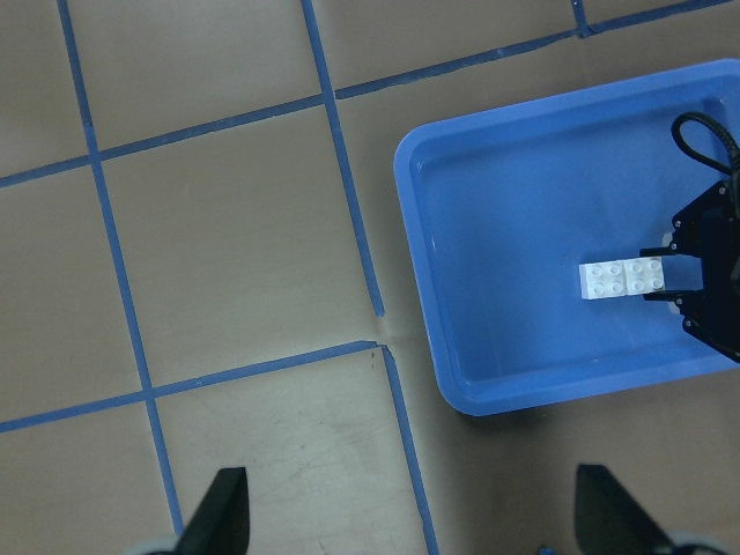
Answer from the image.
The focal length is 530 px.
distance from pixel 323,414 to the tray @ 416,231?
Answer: 198 mm
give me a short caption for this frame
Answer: A black gripper reaches to white studded bricks in a blue tray on a tan surface marked with blue lines.
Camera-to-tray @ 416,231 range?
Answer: 483 mm
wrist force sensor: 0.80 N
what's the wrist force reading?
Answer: The wrist force sensor reads 0.80 N.
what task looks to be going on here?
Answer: It looks like a black gripper at the right is handling white studded bricks in a blue tray, either picking or placing them.
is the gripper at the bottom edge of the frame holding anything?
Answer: No, nothing is visible between its dark, blurry fingers.
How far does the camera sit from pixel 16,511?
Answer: 539 mm
